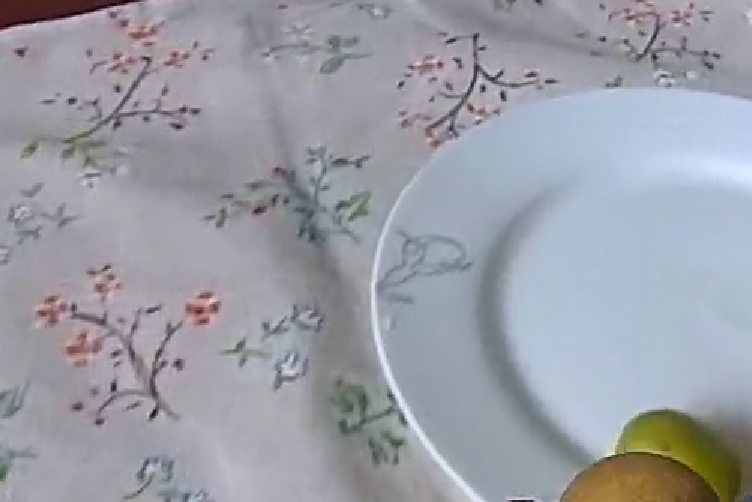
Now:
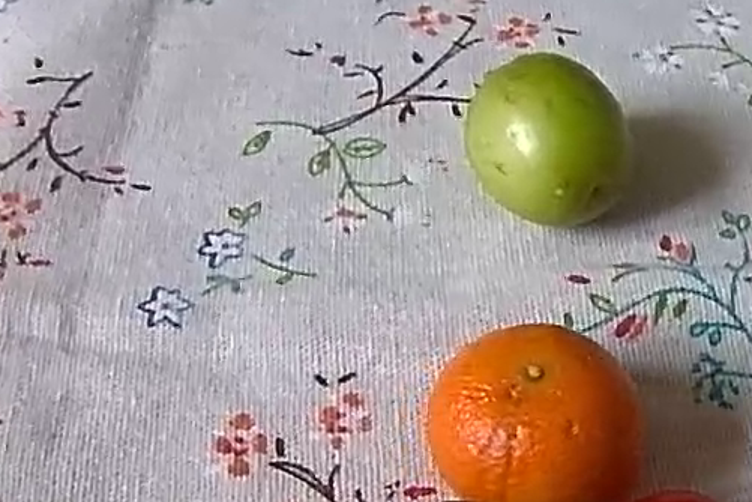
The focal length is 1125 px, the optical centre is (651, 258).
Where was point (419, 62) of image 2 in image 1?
out of view
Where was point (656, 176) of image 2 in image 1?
out of view
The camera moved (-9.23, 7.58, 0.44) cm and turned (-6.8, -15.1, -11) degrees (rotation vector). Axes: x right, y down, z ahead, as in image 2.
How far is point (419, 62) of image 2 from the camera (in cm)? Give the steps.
In image 1: out of view, so can't triangulate
Estimated depth ≈ 23.6 cm
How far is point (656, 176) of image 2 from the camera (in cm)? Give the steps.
In image 1: out of view, so can't triangulate
Estimated depth ≈ 22.5 cm
